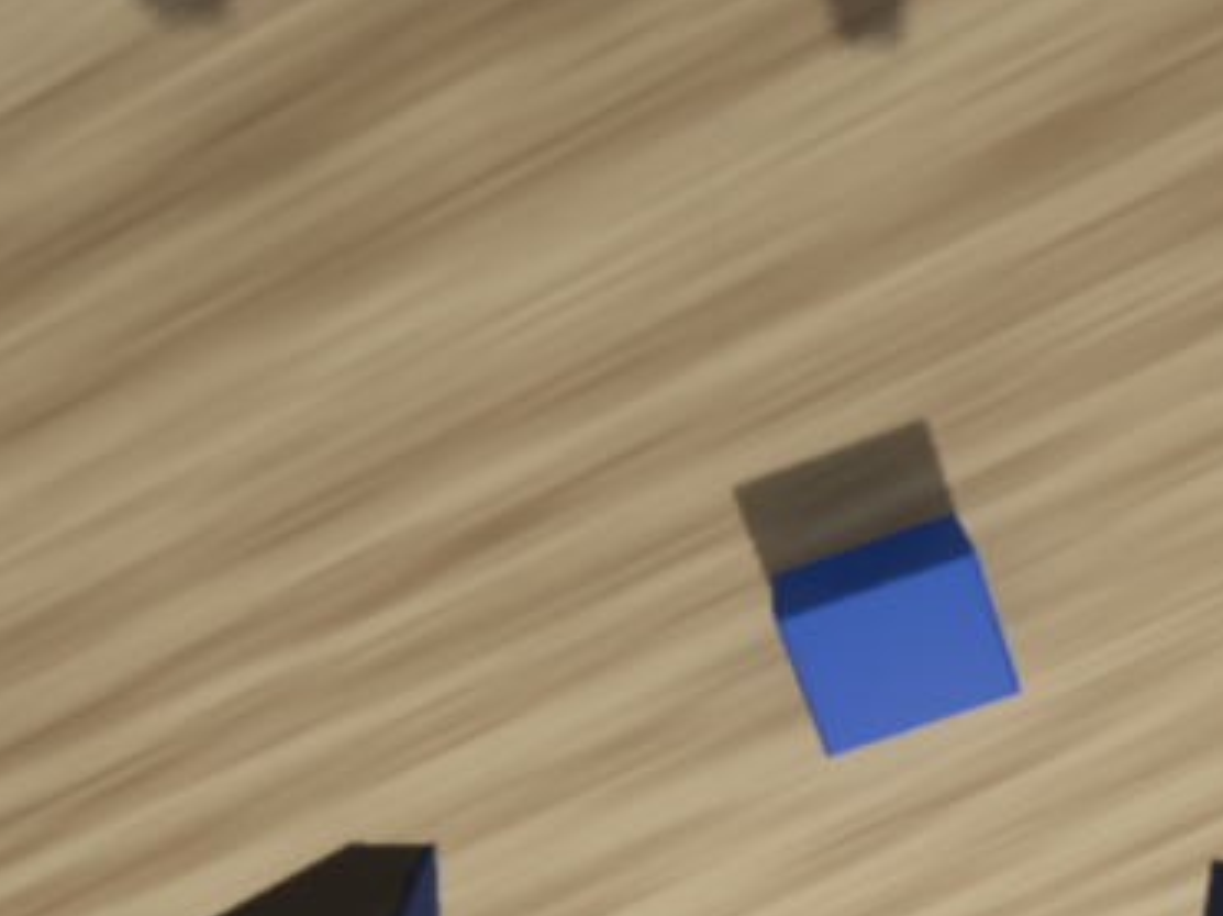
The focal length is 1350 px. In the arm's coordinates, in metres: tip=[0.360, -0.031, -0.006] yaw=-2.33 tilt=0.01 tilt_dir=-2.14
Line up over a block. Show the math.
Block: pixel (891, 634)
Spot straight below the gripper: (792, 611)
Error right in the picture ≈ 0.017 m
Error up in the picture ≈ -0.003 m
Picture right, in the arm's axes = (cos(yaw), sin(yaw)) = (cos(-2.33), sin(-2.33)) = (-0.688, -0.725)
Picture up, in the arm's axes = (-sin(yaw), cos(yaw)) = (0.725, -0.688)
Move = error right × picture right + error up × picture up = 0.017 × (-0.688, -0.725) + (-0.003) × (0.725, -0.688) = (-0.014, -0.010) m
Goal = tip + move = (0.360, -0.031) + (-0.014, -0.010) = (0.346, -0.041) m
Distance to move = √((-0.014)² + (-0.010)²) = 0.017 m
Lined up before the move (within 0.02 m)? 0.017 < 0.02, so yes
